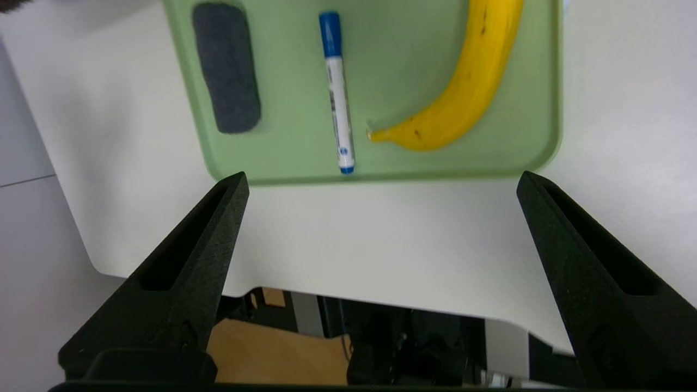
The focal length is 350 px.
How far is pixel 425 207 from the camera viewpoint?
33.5 centimetres

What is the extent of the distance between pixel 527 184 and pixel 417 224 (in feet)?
0.762

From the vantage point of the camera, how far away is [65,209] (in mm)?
690

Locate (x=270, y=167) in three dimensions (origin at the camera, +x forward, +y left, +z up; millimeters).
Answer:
(405, 92, 35)

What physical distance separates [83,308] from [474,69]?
85.5cm

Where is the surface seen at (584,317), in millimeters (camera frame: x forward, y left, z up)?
(82, -54, -28)

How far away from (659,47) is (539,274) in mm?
185

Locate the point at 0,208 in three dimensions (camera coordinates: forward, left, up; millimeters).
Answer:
(608, 609, -17)

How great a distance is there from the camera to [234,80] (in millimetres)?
347

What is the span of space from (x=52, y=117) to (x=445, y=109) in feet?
2.218

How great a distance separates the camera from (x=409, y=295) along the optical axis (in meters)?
0.374

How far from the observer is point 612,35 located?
23.5 centimetres

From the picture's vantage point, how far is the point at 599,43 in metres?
0.239

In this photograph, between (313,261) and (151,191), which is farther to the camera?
(151,191)

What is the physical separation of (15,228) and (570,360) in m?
0.903

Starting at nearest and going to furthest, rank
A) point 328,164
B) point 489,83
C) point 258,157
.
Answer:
point 489,83 → point 328,164 → point 258,157

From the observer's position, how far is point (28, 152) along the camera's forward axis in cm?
63.9

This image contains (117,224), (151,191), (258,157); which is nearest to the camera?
(258,157)

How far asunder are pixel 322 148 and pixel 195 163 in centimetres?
20.3

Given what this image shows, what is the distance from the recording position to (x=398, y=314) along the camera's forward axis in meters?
0.507

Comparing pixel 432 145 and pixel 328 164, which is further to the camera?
pixel 328 164

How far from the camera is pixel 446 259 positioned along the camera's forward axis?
1.119 ft

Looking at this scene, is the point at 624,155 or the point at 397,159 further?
the point at 397,159
